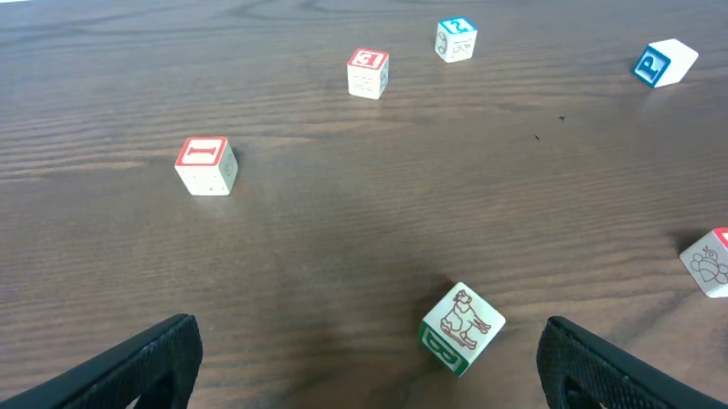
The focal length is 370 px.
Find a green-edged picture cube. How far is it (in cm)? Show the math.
Location: (462, 330)
Edges: (435, 355), (484, 300)
Size in the image = √((484 − 435)² + (355 − 300)²) = 74 px
Actual size ≈ 3.8 cm
Depth = focal length × actual size ÷ size in the image = 370 × 3.8 ÷ 74 = 19.0 cm
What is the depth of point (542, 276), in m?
0.227
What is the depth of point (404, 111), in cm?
32.7
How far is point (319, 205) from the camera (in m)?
0.264
